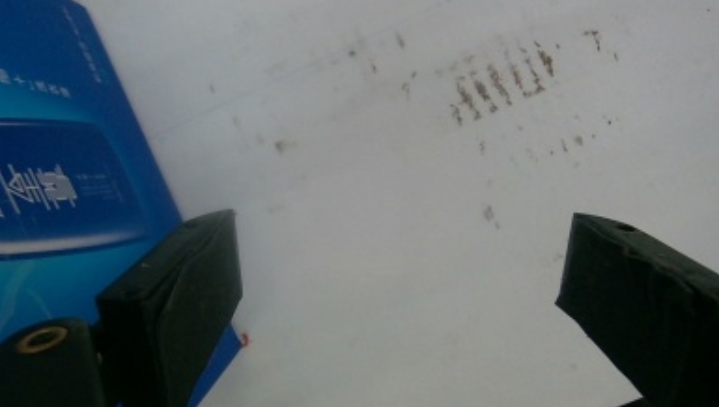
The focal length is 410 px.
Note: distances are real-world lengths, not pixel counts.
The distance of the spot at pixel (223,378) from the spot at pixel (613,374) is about 27.2 centimeters.
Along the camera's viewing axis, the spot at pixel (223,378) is 28.2 centimeters out.
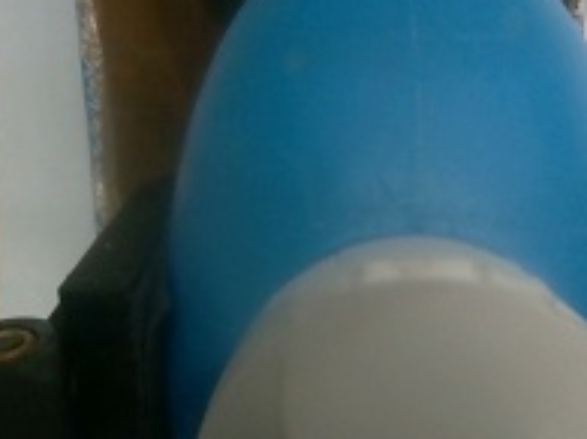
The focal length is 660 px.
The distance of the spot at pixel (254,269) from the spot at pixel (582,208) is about 3.9 centimeters.
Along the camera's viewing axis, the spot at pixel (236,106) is 8.1 centimeters out.
